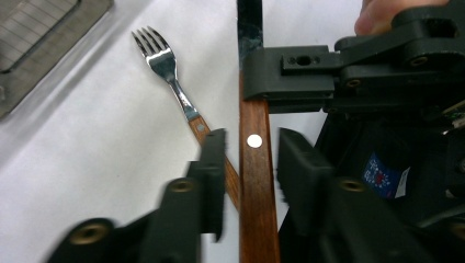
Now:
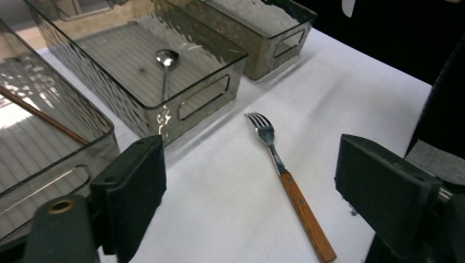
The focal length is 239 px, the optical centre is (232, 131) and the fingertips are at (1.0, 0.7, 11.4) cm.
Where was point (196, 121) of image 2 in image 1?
[54, 59]
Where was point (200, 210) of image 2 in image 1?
[83, 194]
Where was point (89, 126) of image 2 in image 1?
out of view
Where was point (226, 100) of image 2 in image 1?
[97, 13]
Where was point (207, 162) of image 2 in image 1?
[84, 123]
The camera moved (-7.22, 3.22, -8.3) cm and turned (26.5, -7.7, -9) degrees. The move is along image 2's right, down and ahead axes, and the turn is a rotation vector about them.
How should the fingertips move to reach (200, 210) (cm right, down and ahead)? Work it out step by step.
Same point in image 1: (83, 194)
Lens distortion: small
Corrected for the turn = (83, 194) rotated by (-26.5, 7.7, 9) degrees = (78, 298)
Shift in x = 78 - 200 = -122 px
Pixels from centre = 78 - 232 = -154 px
Depth = (focal length * move right - pixels from centre * move ahead) / shift = (239 * (-7.22) - (-154) * (-8.3)) / (-122) = (-1725.58 - 1278.2) / (-122) = -3003.78 / (-122) = 24.6 cm
Right of the camera = (x - centre x) * depth / focal length = (200 - 232) * 24.6 / 239 = -3.3 cm
Down from the camera = (y - centre y) * depth / focal length = (210 - 131) * 24.6 / 239 = 8.1 cm
From the fingertips = (right, down, depth) - fingertips = (-3.3, 8.1, 24.6) - (1.0, 0.7, 11.4) = (-4.3, 7.4, 13.2) cm
Between the fingers? no
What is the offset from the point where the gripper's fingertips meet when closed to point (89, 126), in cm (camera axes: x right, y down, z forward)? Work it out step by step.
Same point in image 1: out of view, so can't triangulate
Depth by eye ~ 26.3 cm
Right of the camera ~ -15.9 cm
Down from the camera ~ -0.6 cm
From the fingertips = (right, down, depth) - fingertips = (-15.9, -0.6, 26.3) - (1.0, 0.7, 11.4) = (-16.9, -1.3, 14.9) cm
Between the fingers? no
